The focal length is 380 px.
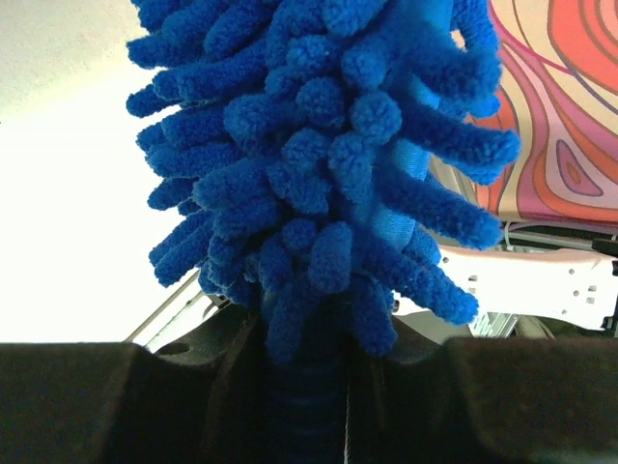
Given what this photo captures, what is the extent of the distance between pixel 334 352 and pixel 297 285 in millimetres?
20

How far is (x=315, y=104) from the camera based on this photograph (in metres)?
0.073

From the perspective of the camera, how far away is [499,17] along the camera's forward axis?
404 mm

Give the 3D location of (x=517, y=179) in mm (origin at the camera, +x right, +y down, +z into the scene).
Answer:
(310, -78, 562)

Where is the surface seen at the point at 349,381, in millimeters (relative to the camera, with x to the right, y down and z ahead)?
(11, 40, 102)

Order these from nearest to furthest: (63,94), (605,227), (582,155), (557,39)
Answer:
(63,94), (557,39), (582,155), (605,227)

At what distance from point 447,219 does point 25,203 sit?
311 mm

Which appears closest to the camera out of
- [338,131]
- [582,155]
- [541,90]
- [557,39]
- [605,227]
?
[338,131]

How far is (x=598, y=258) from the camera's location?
1.035 feet

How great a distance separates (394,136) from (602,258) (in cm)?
33.2

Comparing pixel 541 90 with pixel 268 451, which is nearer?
pixel 268 451

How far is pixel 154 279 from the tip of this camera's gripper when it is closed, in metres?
0.236

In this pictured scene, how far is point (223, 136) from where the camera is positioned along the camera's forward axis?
0.089 metres

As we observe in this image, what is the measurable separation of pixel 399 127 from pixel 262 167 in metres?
0.029

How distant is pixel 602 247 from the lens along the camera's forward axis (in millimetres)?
333

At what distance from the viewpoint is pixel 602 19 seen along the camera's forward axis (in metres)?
0.358

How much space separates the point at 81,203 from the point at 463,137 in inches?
12.15

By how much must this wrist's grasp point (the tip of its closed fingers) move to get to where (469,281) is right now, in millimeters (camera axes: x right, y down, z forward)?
(131, 23, 156)

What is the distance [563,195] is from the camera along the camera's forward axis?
1.772 ft

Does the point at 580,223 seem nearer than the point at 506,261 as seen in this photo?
No

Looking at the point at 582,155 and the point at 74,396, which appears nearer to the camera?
the point at 74,396

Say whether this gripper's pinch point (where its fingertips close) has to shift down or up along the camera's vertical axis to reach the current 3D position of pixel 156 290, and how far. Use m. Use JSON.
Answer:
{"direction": "down", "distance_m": 0.035}

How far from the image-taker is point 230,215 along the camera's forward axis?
80mm

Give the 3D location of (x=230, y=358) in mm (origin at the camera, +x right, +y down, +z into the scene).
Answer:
(-14, 22, 66)

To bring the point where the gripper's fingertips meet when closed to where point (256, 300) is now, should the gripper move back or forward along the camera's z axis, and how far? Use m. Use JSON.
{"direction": "back", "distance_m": 0.043}

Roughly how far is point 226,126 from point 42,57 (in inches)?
10.89

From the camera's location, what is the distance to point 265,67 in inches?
3.23
